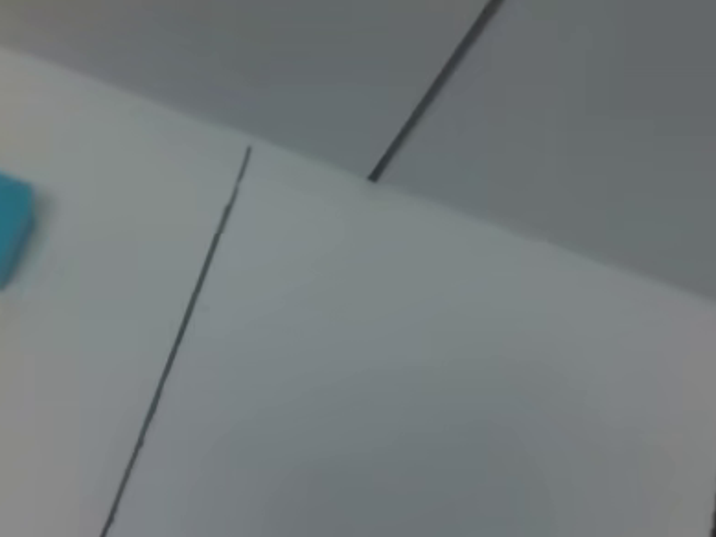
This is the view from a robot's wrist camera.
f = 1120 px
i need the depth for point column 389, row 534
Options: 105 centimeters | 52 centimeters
52 centimeters
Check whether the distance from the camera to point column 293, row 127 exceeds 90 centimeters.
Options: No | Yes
No
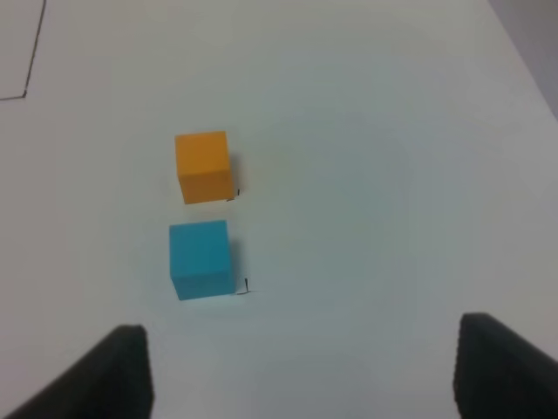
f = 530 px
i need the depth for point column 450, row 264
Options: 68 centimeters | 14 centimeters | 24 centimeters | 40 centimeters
40 centimeters
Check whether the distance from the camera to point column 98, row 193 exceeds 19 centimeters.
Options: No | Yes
Yes
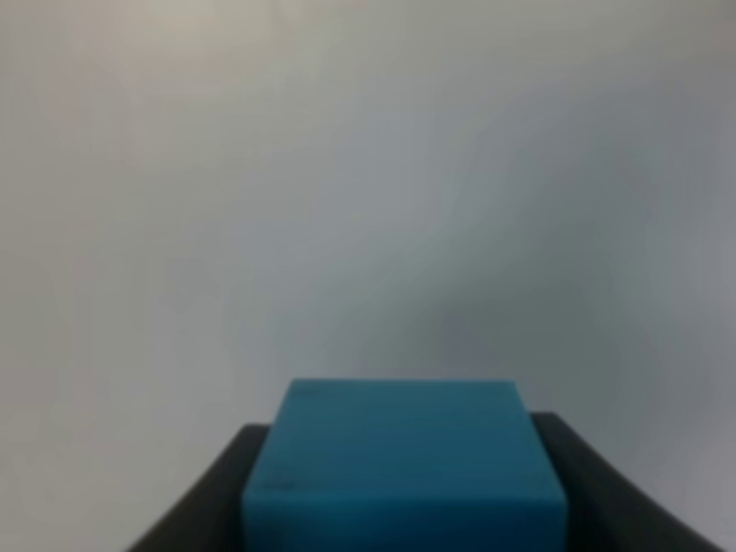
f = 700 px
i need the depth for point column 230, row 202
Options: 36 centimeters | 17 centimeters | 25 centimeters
25 centimeters
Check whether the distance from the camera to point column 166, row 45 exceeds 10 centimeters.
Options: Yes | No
Yes
